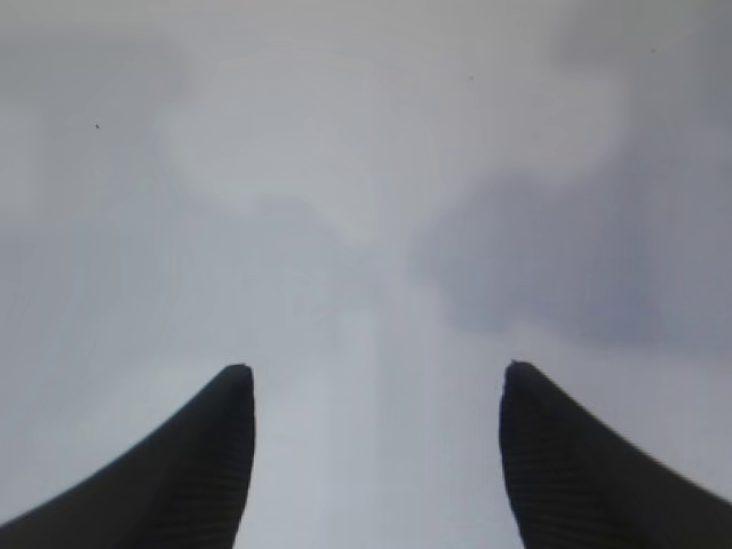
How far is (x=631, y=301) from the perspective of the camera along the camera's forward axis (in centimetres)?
22.4

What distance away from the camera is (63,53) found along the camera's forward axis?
0.258 meters

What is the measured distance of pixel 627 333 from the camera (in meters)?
0.223

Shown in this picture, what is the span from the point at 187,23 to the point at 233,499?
21.7cm

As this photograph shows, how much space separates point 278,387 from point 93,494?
0.540ft

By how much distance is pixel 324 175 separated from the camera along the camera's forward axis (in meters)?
0.241

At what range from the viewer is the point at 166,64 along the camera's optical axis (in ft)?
0.827

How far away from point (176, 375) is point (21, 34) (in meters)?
0.172

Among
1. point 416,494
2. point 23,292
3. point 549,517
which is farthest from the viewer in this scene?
point 23,292

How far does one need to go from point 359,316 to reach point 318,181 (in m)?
0.060

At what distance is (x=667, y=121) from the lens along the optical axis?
22.8cm

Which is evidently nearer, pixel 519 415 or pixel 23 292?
pixel 519 415

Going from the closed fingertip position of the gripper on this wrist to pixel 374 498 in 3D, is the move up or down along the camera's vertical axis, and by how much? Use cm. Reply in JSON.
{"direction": "down", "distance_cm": 6.6}

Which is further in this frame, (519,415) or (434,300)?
(434,300)

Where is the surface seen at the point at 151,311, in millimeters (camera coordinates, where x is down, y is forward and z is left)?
(24, 244, 93)

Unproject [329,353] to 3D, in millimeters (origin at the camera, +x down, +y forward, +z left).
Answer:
(41, 235, 15)

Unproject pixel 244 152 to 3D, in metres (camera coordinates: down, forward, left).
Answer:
(-0.045, 0.246, 0.053)

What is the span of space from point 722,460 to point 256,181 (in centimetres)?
21.5

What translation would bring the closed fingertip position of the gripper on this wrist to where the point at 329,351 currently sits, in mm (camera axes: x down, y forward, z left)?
(8, 114, 17)

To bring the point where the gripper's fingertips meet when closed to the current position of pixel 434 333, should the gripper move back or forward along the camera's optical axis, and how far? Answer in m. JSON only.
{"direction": "forward", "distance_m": 0.111}

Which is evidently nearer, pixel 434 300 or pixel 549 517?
pixel 549 517

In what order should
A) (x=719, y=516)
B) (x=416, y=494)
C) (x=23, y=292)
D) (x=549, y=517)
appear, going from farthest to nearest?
1. (x=23, y=292)
2. (x=416, y=494)
3. (x=549, y=517)
4. (x=719, y=516)

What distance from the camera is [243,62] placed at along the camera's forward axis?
0.249m

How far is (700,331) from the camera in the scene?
8.67 inches

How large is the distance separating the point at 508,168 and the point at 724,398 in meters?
0.121

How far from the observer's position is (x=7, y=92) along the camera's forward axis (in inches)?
10.19

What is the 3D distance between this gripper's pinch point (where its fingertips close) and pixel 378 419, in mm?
116
